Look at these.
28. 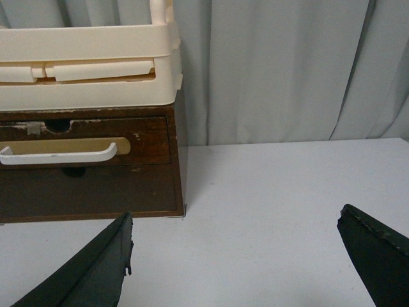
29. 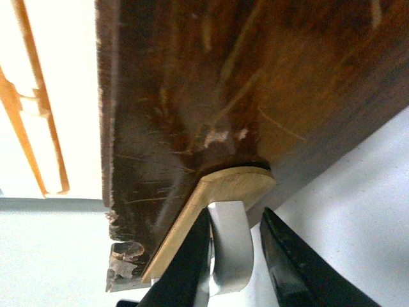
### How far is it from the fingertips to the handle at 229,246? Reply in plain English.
Looks like 1.5 cm.

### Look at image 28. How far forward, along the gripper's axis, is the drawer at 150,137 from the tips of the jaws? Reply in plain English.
26.7 cm ahead.

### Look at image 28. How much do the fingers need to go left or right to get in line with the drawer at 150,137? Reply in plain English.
It's 9.0 cm to the left.

